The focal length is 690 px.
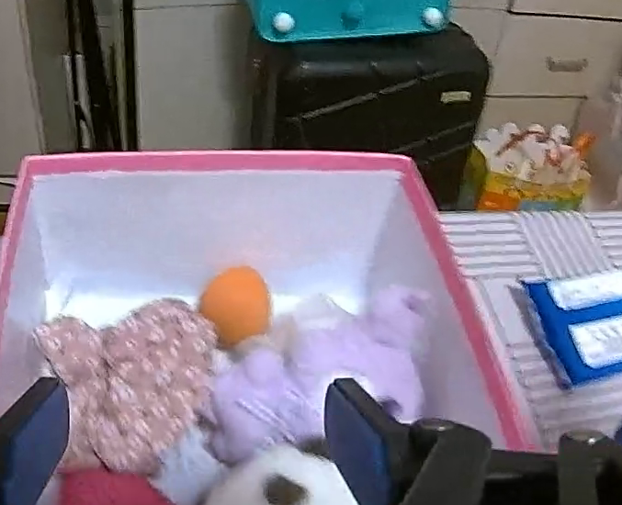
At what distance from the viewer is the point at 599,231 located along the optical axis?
527mm

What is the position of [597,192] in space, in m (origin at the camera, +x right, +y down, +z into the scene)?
(0.624, -0.123, 1.386)

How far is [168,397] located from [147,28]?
87.4 cm

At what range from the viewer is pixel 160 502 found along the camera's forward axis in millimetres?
279

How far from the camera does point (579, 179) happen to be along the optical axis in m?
1.346

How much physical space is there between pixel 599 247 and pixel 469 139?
1.962ft

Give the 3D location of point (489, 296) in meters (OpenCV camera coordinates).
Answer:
(0.122, 0.030, 0.458)

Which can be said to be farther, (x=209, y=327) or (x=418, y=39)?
(x=418, y=39)

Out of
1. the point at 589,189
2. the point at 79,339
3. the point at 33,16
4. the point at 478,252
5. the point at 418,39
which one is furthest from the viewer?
the point at 589,189

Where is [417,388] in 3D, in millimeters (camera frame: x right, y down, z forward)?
(50, 62, 309)

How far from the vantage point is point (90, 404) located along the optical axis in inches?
11.47

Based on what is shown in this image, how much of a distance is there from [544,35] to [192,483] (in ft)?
3.911

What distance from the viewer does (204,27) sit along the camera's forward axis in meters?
1.064

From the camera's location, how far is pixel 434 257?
32.9cm

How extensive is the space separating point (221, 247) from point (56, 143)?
3.511ft

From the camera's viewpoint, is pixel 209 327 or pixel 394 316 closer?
pixel 394 316

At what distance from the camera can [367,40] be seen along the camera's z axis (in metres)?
0.963

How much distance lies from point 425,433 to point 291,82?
858mm

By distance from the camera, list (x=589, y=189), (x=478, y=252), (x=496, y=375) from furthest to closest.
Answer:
(x=589, y=189), (x=478, y=252), (x=496, y=375)

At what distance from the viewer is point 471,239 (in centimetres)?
49.6

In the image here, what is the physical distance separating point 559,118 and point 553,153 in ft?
0.368

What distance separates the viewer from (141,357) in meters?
0.309

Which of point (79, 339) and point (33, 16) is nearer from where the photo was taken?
point (79, 339)
